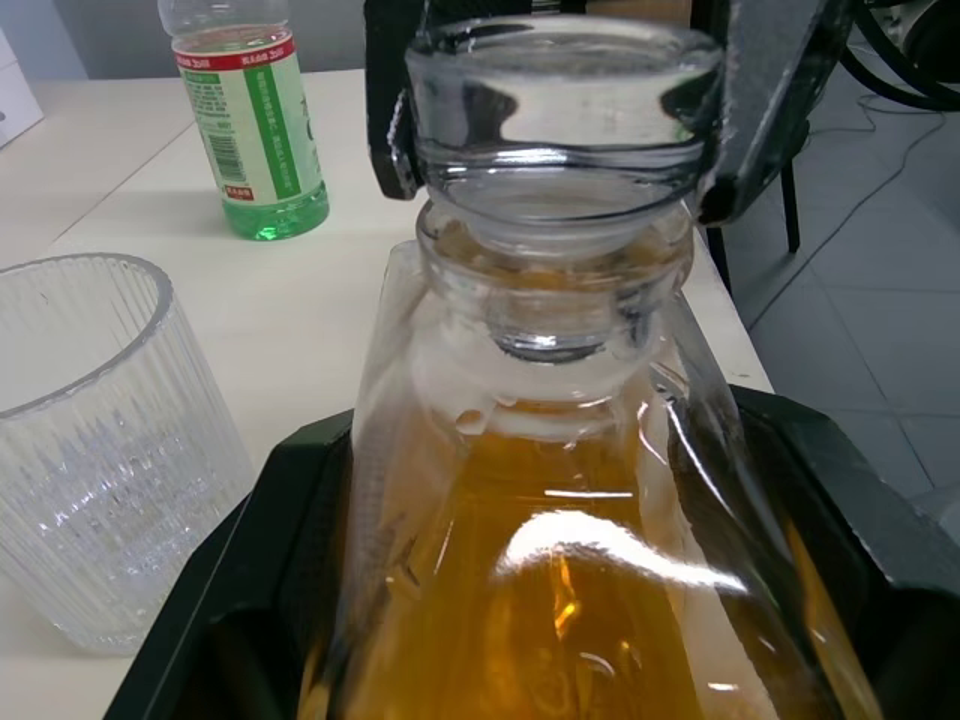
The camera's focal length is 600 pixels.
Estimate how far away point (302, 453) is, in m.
0.073
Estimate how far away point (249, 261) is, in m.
0.354
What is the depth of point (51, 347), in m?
0.165
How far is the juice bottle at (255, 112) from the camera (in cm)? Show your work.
Physical size ≈ 6.1 cm
Endpoints: (197, 124), (306, 102)
Size in pixels = sqrt((306 - 197)^2 + (124 - 102)^2) = 111 px
Distance from the camera = focal length * physical size / size in pixels = 600 * 6.1 / 111 = 33.0 cm
